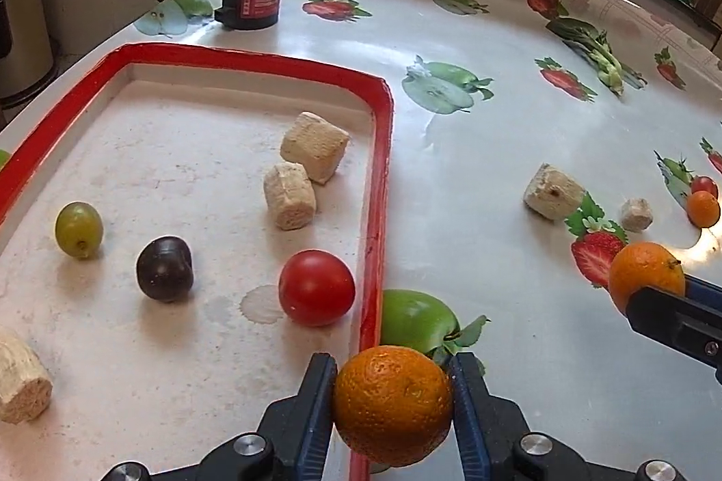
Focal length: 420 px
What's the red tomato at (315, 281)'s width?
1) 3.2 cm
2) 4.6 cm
1)
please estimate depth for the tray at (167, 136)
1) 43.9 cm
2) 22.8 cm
2)
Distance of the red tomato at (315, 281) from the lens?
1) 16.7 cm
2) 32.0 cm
1)
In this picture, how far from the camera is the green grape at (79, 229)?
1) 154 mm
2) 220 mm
1)
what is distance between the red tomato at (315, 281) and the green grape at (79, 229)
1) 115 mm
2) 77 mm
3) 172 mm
1)
